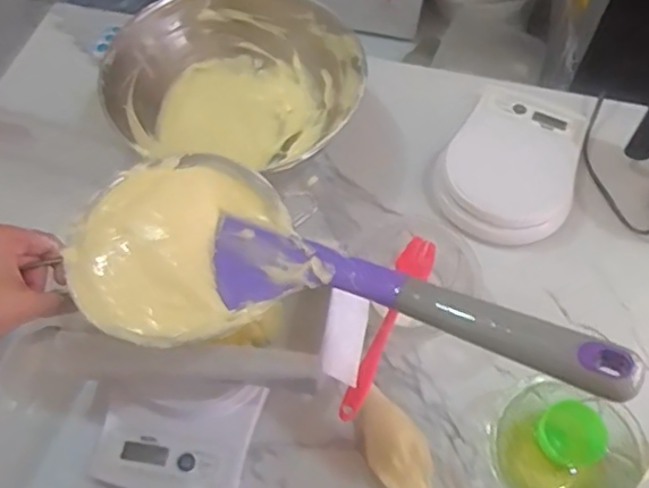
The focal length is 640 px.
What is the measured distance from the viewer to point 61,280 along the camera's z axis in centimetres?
42.8

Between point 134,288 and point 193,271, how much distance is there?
1.55 inches

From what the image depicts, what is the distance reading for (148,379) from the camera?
48.4cm

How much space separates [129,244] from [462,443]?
32.7cm

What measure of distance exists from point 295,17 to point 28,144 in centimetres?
31.5

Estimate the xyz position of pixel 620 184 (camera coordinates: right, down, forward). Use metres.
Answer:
(0.321, -0.065, 0.702)

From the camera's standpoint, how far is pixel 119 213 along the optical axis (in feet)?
1.492

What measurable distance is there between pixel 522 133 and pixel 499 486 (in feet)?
1.207

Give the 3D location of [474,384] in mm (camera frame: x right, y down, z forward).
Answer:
(132, 123, 569)

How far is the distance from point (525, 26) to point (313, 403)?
166.9cm

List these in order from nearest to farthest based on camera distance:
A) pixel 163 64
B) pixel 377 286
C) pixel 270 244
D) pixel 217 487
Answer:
pixel 377 286 < pixel 270 244 < pixel 217 487 < pixel 163 64

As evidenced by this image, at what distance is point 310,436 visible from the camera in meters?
0.547

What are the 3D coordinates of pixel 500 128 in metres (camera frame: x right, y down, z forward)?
(0.193, -0.126, 0.705)

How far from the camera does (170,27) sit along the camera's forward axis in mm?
711

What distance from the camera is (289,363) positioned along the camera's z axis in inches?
18.58

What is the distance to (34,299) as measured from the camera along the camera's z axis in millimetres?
398

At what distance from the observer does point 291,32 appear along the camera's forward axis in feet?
2.381

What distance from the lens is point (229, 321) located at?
16.17 inches

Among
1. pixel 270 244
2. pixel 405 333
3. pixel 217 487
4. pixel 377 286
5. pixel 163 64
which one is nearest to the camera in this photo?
pixel 377 286

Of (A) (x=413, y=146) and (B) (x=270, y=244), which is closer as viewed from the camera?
(B) (x=270, y=244)

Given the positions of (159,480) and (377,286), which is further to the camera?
(159,480)

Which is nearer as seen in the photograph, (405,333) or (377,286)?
(377,286)

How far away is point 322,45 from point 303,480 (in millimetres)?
452
